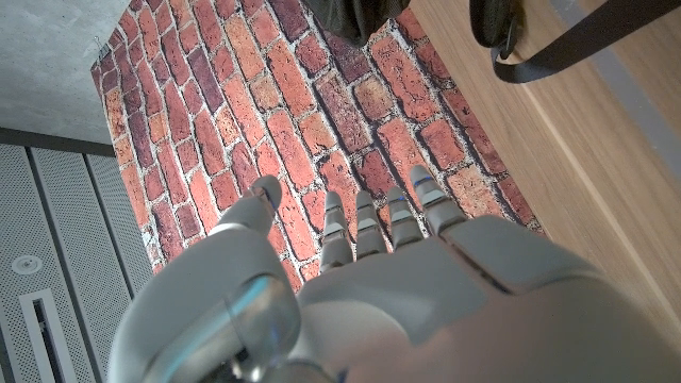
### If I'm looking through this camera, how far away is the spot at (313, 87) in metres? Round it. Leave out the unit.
0.53

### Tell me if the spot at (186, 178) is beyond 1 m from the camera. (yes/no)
no

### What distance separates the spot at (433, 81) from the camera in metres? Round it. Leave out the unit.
0.46

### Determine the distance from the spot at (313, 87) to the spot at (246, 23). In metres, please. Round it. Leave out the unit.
0.27

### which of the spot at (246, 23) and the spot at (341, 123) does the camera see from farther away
spot at (246, 23)

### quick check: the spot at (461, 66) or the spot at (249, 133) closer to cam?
spot at (461, 66)

